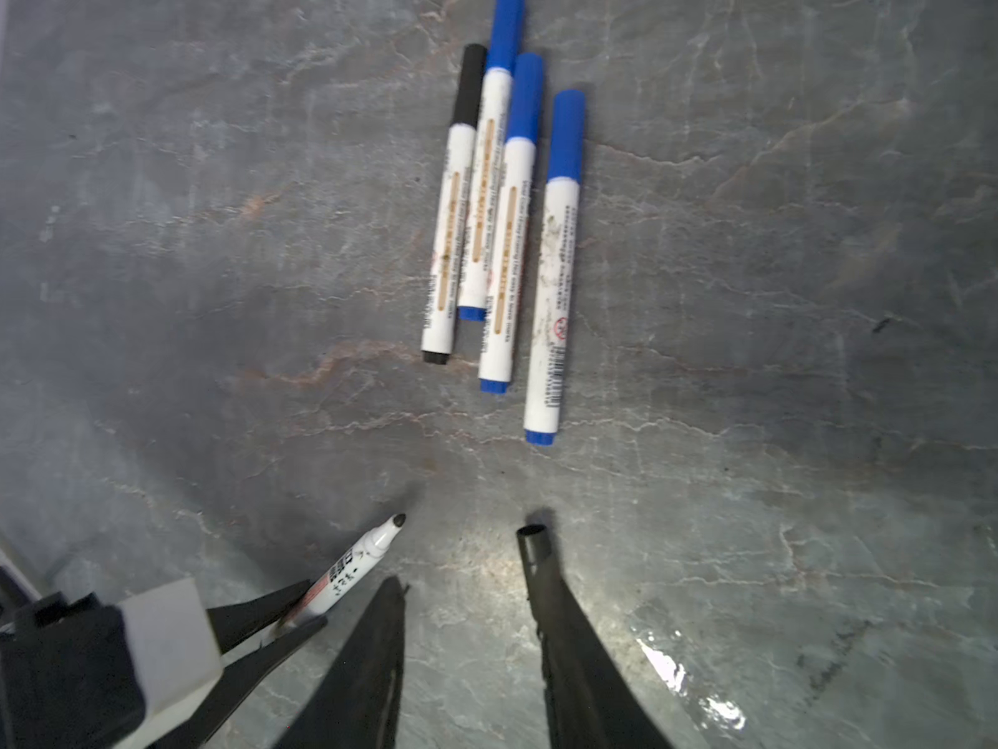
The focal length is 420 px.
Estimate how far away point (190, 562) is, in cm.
28.4
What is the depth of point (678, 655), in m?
0.163
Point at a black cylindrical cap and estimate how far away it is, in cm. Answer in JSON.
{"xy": [466, 107], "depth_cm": 19.3}
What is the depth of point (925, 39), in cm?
13.6
